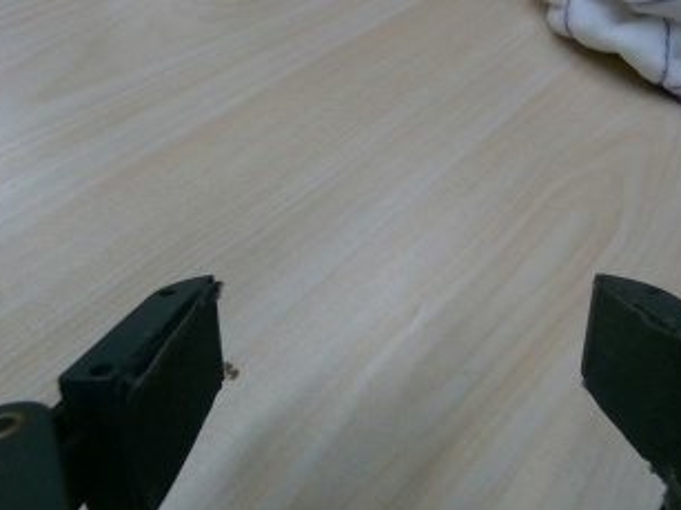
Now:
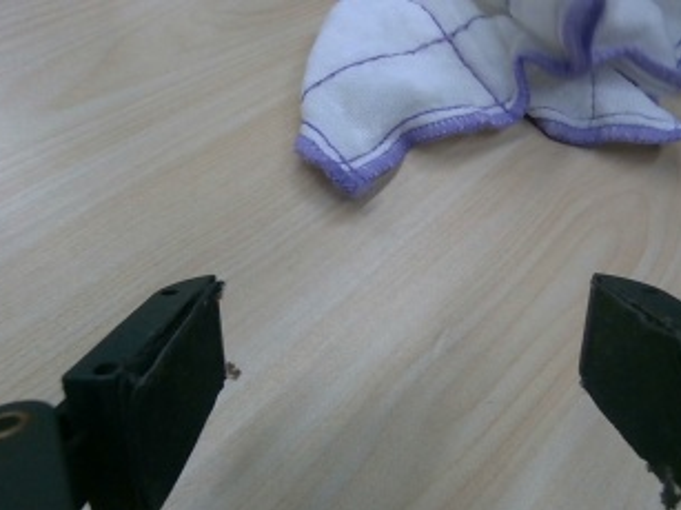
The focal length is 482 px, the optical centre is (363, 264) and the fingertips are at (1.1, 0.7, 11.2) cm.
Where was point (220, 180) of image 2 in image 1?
[204, 167]
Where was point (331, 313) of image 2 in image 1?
[312, 291]
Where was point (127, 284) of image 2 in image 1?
[114, 268]
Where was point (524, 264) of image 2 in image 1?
[500, 242]
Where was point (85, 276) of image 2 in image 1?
[73, 260]
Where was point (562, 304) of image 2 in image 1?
[537, 279]
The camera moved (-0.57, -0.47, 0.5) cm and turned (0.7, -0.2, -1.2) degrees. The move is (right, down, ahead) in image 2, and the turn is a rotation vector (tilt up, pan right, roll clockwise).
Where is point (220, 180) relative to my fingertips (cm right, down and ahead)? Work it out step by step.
Match in image 1: (204, 167)
Lens distortion: small
Corrected for the turn = (204, 167) rotated by (-0.7, 0.2, 1.2) degrees = (208, 170)
Parallax in x = 208 - 220 = -12 px
Pixels from centre = 208 - 363 = -155 px
Depth = (focal length * move right - pixels from centre * move ahead) / parallax = (482 * (-0.57) - (-155) * 0.5) / (-12) = (-274.74 - (-77.5)) / (-12) = -197.24 / (-12) = 16.4 cm
Right of the camera = (x - centre x) * depth / focal length = (220 - 363) * 16.4 / 482 = -4.9 cm
Down from the camera = (y - centre y) * depth / focal length = (180 - 264) * 16.4 / 482 = -2.9 cm
Offset = (right, down, depth) - fingertips = (-4.9, -2.9, 16.4) - (1.1, 0.7, 11.2) = (-6.0, -3.6, 5.2) cm
Between the fingers? no
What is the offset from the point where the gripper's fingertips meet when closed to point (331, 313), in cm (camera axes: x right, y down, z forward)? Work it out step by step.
Match in image 1: (312, 291)
Lens distortion: small
Corrected for the turn = (312, 291) rotated by (-0.7, 0.2, 1.2) degrees = (313, 296)
Parallax in x = 313 - 331 = -18 px
Pixels from centre = 313 - 363 = -50 px
Depth = (focal length * move right - pixels from centre * move ahead) / parallax = (482 * (-0.57) - (-50) * 0.5) / (-18) = (-274.74 - (-25)) / (-18) = -249.74 / (-18) = 13.9 cm
Right of the camera = (x - centre x) * depth / focal length = (331 - 363) * 13.9 / 482 = -0.9 cm
Down from the camera = (y - centre y) * depth / focal length = (313 - 264) * 13.9 / 482 = 1.4 cm
Offset = (right, down, depth) - fingertips = (-0.9, 1.4, 13.9) - (1.1, 0.7, 11.2) = (-2.0, 0.7, 2.7) cm
Between the fingers? no
